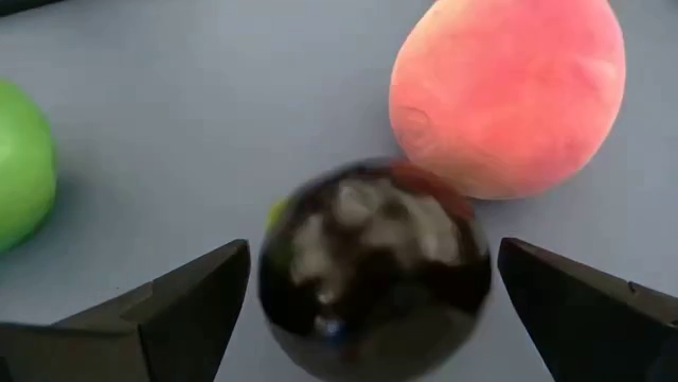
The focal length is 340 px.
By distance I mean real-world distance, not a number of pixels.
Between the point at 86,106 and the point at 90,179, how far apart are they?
0.042 meters

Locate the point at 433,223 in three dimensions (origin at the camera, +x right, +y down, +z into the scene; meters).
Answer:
(0.023, 0.008, 0.086)

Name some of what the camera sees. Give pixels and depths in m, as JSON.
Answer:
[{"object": "pink peach", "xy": [509, 90], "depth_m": 0.097}, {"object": "dark ball", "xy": [373, 264], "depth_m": 0.079}]

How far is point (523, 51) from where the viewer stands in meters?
0.093

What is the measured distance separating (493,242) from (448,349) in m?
0.060

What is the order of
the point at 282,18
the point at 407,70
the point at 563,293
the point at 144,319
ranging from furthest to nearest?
the point at 282,18, the point at 407,70, the point at 563,293, the point at 144,319

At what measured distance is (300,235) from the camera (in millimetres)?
86

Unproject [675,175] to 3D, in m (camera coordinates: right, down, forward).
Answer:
(0.143, -0.007, 0.145)

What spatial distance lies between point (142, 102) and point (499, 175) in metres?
0.159

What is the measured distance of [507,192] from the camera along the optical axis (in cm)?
11.2

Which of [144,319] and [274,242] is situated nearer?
[144,319]

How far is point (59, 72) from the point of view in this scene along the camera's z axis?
0.564ft

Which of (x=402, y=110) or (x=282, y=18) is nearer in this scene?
(x=402, y=110)

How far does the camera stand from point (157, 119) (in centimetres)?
15.7

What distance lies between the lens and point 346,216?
0.272 feet

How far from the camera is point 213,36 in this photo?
0.178m

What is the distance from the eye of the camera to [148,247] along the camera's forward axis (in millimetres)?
132

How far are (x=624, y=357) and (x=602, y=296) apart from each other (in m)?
0.011
